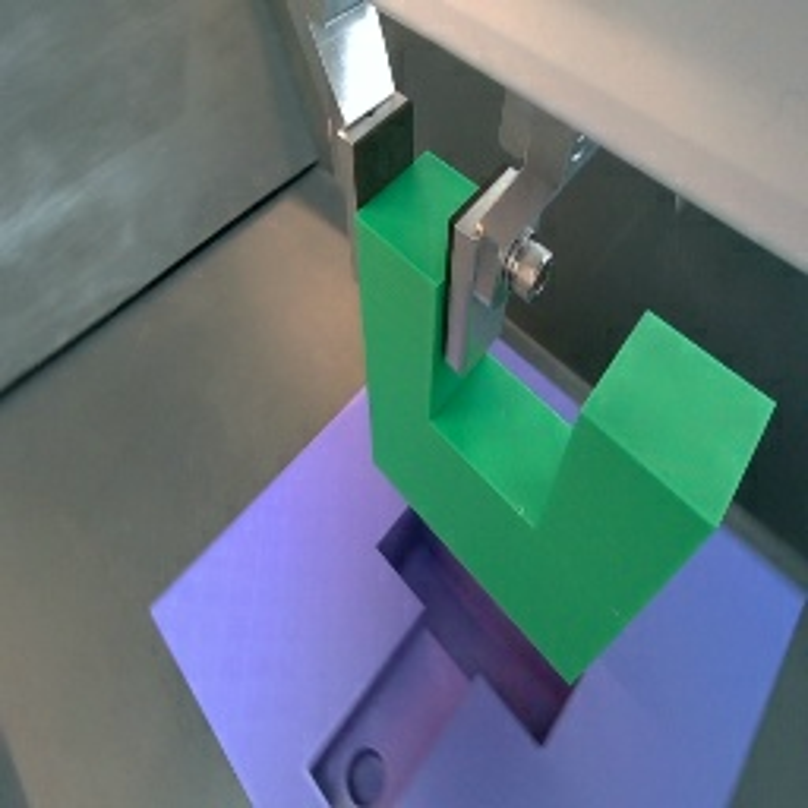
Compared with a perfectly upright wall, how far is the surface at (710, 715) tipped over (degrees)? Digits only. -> 89
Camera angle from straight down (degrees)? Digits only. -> 37
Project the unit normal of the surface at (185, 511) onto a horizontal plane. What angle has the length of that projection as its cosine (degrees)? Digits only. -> 90
